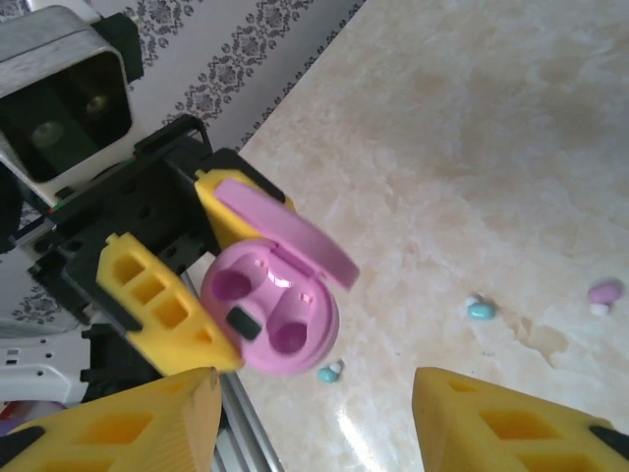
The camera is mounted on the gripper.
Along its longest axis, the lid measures 54 millimetres.
